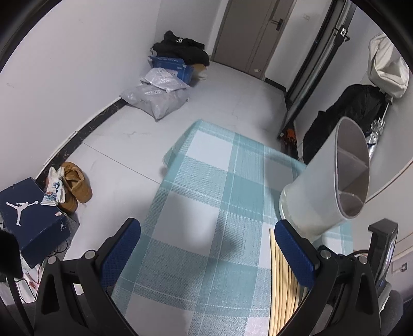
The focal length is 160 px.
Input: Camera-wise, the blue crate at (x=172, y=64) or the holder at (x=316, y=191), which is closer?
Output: holder
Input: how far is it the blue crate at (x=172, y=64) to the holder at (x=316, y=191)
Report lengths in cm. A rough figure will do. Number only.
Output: 121
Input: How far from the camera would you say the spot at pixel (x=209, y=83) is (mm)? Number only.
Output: 1427
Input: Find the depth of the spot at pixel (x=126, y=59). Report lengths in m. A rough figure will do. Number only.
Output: 0.71
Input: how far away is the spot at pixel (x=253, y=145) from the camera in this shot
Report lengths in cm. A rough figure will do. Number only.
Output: 32
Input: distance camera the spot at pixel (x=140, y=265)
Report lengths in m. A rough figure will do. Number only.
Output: 0.15
